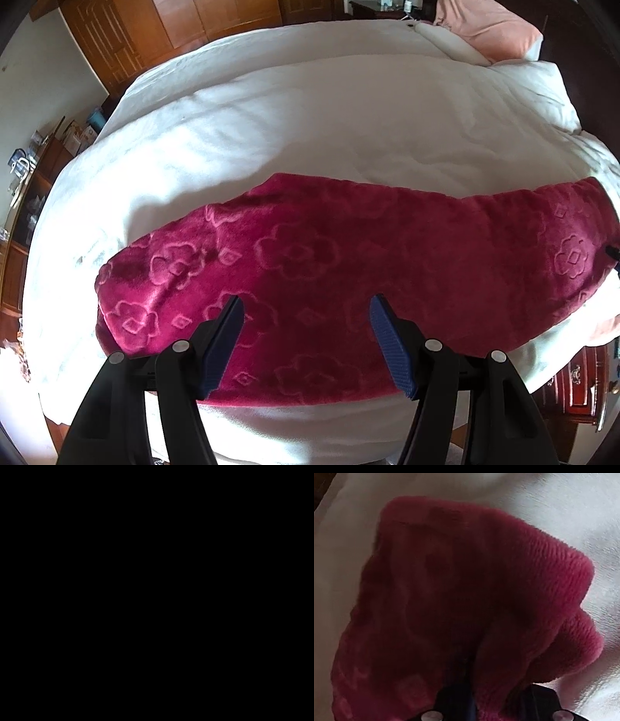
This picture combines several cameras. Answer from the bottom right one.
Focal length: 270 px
**As seen in the photo, which lies farther from the camera: point <317, 588> or point <513, 677>?**
Point <317, 588>.

**Find the depth of point <552, 669>.**
98mm.

**Let me check the distance from point <552, 669> to point <317, 588>.**
463mm.

**Give me the range from the camera to point <482, 701>.**
99mm.

**Is point <458, 719> more than 100mm from where the picture was taken? Return a boolean.**
False

**What's the distance to point <460, 695> from the camera position?**
93mm.

